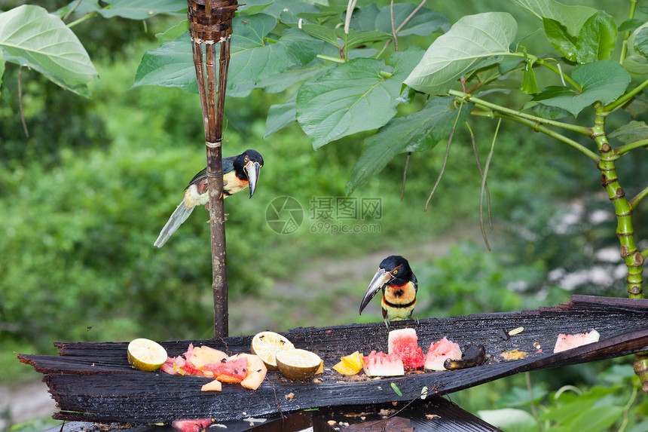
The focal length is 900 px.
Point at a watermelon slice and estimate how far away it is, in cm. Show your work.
Position in the image: (575, 340)
Endpoints: (554, 347), (600, 335)
Size in the image = √((600 - 554)² + (347 - 335)²) = 48 px
Real size ≈ 8.5 cm
Distance from the camera = focal length × real size / size in the image = 900 × 8.5 / 48 = 159.4 cm
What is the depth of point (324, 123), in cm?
148.4
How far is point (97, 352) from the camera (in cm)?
156.5
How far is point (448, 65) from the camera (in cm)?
149.1
